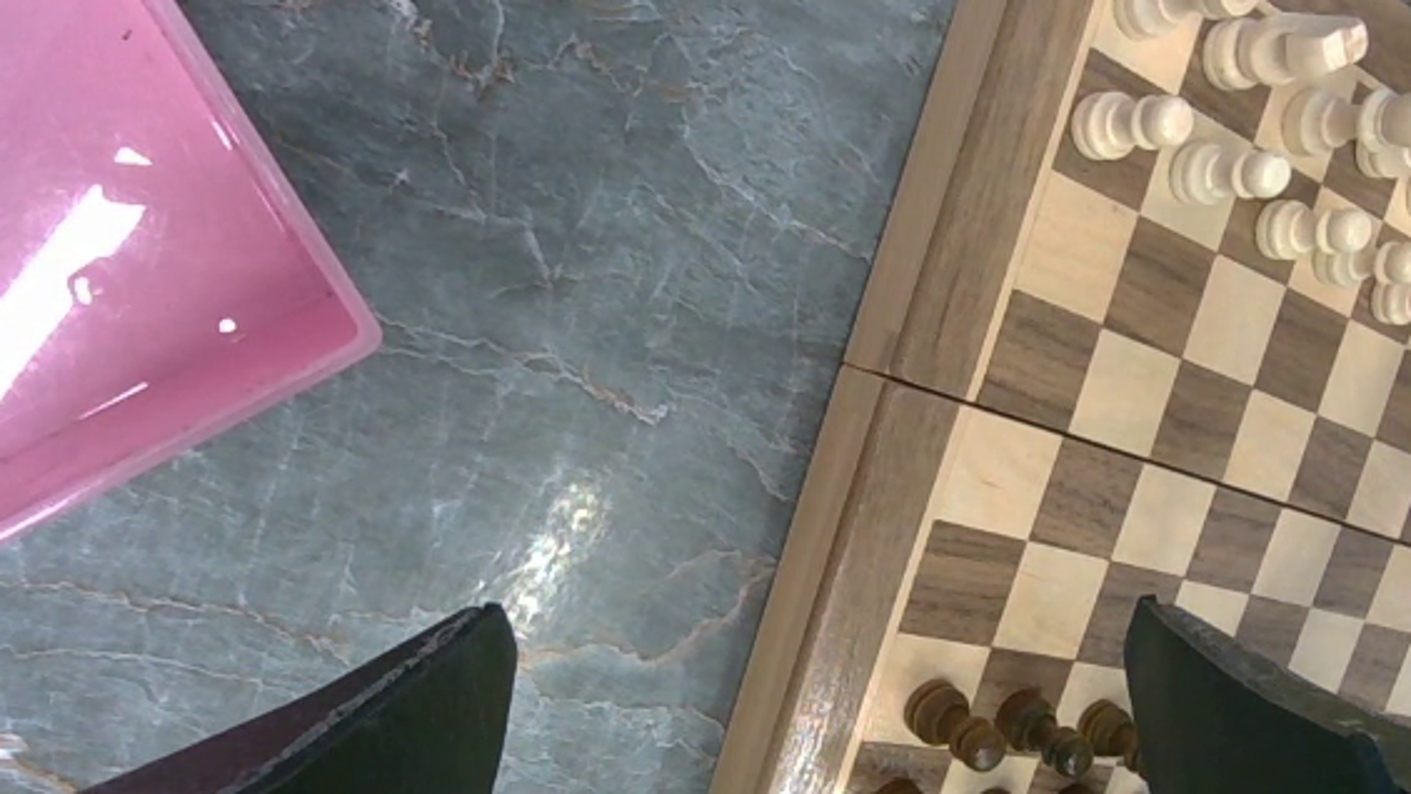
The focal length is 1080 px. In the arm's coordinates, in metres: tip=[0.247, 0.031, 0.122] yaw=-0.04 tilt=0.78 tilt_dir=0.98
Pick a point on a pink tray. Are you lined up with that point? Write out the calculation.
Pink tray: at (61, 290)
Where the gripper would land if lowered vertically: (591, 463)
Gap right in the picture ≈ -0.095 m
Gap up in the picture ≈ 0.042 m
Picture right, in the arm's axes = (cos(yaw), sin(yaw)) = (cos(-0.04), sin(-0.04)) = (0.999, -0.040)
Picture up, in the arm's axes = (-sin(yaw), cos(yaw)) = (0.040, 0.999)
Move = gap right × picture right + gap up × picture up = -0.095 × (0.999, -0.040) + 0.042 × (0.040, 0.999) = (-0.093, 0.046) m
Target = tip + move = (0.247, 0.031) + (-0.093, 0.046) = (0.154, 0.077) m
Length of the move = √((-0.093)² + 0.046²) = 0.104 m
Lined up (within 0.02 m)? 0.104 ≥ 0.02, so no
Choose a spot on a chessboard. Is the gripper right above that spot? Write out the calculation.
Chessboard: at (1135, 423)
Where the gripper would land if lowered vertically: (591, 463)
Gap right in the picture ≈ 0.140 m
Gap up in the picture ≈ 0.003 m
Picture right, in the arm's axes = (cos(yaw), sin(yaw)) = (cos(-0.04), sin(-0.04)) = (0.999, -0.040)
Picture up, in the arm's axes = (-sin(yaw), cos(yaw)) = (0.040, 0.999)
Move = gap right × picture right + gap up × picture up = 0.140 × (0.999, -0.040) + 0.003 × (0.040, 0.999) = (0.140, -0.003) m
Target = tip + move = (0.247, 0.031) + (0.140, -0.003) = (0.387, 0.028) m
Length of the move = √(0.140² + (-0.003)²) = 0.140 m
Lined up (within 0.02 m)? 0.140 ≥ 0.02, so no
